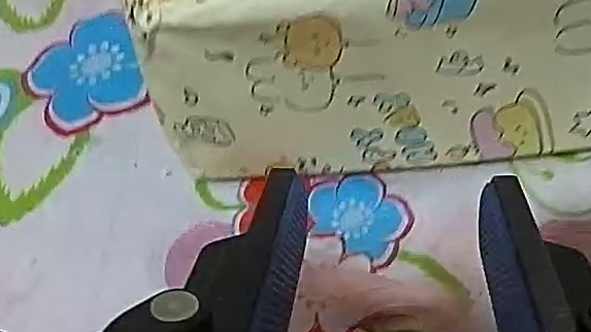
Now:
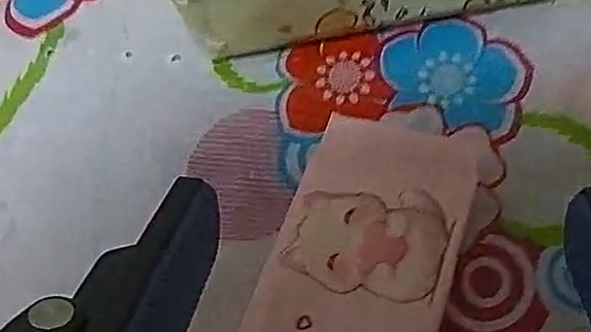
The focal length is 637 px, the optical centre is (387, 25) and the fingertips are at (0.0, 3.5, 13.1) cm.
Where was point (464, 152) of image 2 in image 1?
[352, 271]
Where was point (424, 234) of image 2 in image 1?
[315, 319]
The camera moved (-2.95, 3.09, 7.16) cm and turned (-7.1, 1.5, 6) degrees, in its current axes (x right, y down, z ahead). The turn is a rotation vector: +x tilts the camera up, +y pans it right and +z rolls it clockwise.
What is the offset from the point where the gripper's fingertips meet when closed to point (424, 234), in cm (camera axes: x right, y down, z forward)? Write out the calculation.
Same point in image 1: (315, 319)
Lens distortion: too large to triangulate
Depth by eye: about 13.1 cm
Right of the camera: about 0.8 cm
Down from the camera: about 4.5 cm
From the fingertips = (right, down, depth) - fingertips = (0.8, 4.5, 13.1) - (0.0, 3.5, 13.1) = (0.8, 1.0, 0.0) cm
Between the fingers? yes
